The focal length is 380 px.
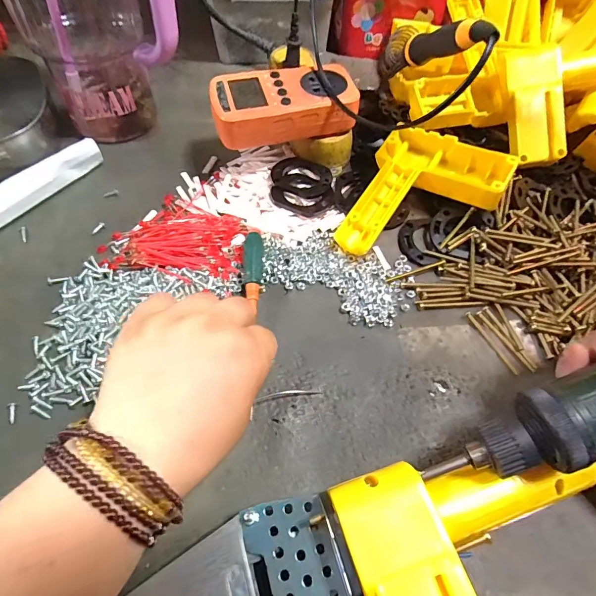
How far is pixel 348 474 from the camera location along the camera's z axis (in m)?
0.245

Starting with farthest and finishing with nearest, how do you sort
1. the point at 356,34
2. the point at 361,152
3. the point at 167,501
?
1. the point at 356,34
2. the point at 361,152
3. the point at 167,501

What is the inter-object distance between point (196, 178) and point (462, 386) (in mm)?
303

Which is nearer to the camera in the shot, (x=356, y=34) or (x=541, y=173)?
(x=541, y=173)

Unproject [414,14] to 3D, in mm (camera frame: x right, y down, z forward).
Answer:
(145, -354, 478)

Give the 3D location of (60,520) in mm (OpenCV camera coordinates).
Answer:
(-90, 84, 145)

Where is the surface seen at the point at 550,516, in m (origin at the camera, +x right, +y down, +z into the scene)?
(0.155, 0.133, 0.234)

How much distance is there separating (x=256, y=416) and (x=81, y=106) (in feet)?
1.147

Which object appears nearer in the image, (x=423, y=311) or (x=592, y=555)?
(x=592, y=555)

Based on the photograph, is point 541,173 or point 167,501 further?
point 541,173

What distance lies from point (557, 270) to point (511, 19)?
12.04 inches

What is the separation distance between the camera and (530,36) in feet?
1.399

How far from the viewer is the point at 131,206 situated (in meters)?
0.362

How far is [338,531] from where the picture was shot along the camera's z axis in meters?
0.186

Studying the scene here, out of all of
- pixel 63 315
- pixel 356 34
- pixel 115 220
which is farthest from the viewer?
pixel 356 34

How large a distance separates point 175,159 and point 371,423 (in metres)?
0.320

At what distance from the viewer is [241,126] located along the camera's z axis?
0.322 meters

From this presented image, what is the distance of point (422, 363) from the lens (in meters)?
0.278

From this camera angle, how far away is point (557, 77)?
358 mm

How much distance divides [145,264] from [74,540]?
21.2 centimetres

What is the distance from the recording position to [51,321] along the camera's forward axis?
291mm

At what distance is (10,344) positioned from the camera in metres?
0.280

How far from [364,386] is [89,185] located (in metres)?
0.322
